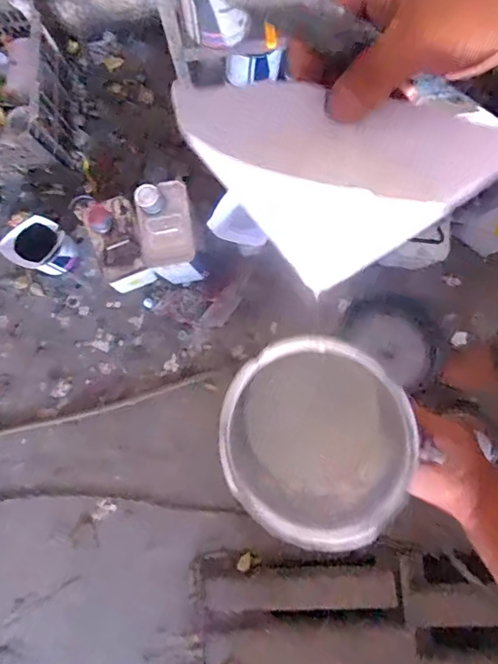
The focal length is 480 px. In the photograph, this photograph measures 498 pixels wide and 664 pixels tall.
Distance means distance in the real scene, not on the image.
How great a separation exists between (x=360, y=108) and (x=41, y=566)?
134.9 cm

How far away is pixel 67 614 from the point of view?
4.194 feet

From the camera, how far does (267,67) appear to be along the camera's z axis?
84.5 cm

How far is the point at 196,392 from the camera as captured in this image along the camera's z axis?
3.994ft

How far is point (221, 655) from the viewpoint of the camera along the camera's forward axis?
4.047ft

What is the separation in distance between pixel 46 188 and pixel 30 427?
0.591 meters

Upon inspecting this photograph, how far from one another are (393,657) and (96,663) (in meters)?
0.672

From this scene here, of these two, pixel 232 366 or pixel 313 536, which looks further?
pixel 232 366

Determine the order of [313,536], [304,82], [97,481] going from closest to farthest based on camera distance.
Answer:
[304,82], [313,536], [97,481]

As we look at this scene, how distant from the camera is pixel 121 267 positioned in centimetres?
104.4

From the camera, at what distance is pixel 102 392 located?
3.962 ft

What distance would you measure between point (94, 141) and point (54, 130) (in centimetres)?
13.5

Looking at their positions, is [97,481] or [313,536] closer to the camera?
[313,536]

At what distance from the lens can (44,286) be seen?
1189mm

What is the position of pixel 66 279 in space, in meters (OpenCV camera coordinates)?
(-0.461, -0.143, 1.187)

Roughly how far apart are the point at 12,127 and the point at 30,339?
517 millimetres

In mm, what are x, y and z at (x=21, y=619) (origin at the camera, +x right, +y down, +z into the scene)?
(-542, 647, 1264)

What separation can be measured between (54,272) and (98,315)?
0.515 ft

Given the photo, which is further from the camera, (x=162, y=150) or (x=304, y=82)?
(x=162, y=150)

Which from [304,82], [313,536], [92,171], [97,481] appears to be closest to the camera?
[304,82]

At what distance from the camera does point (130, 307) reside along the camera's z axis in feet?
3.921

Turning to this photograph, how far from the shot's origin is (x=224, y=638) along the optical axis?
4.071 feet

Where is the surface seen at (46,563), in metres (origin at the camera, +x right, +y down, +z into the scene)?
(-0.492, 0.530, 1.267)
